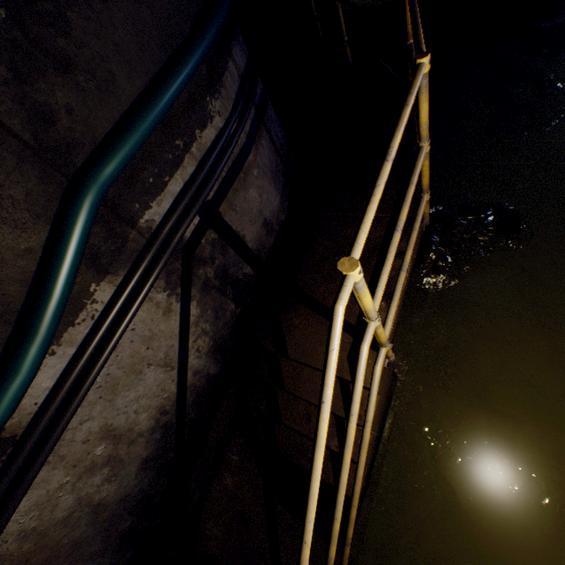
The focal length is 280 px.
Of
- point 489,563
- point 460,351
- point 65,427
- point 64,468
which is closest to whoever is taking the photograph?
point 65,427

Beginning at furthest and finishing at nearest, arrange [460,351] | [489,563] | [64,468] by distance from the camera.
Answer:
1. [460,351]
2. [489,563]
3. [64,468]

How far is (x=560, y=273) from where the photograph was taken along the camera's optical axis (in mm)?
2666

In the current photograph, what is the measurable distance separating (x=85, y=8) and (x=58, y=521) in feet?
9.14

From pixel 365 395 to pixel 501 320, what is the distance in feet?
5.40

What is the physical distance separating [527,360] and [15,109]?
3.78 metres

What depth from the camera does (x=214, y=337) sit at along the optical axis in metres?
2.54

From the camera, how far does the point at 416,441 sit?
8.27ft

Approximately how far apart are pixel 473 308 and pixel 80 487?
11.5 ft

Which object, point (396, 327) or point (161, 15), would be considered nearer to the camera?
point (161, 15)

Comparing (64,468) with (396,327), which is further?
(396,327)

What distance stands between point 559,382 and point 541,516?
0.99 metres

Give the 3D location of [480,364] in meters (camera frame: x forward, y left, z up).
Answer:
(2.59, -1.82, -0.75)

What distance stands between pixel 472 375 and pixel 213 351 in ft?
7.79

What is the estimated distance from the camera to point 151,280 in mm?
1812

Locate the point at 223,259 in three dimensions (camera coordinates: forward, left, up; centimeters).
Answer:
(246, 51, 20)

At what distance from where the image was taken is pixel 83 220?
1.38 metres

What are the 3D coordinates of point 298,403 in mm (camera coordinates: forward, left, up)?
(2455, -142, -1047)

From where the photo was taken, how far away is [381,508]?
2.41 metres

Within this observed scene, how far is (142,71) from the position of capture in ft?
5.26

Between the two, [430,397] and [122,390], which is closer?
[122,390]

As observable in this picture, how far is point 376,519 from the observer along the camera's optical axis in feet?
7.84

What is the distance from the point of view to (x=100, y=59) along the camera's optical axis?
4.63ft
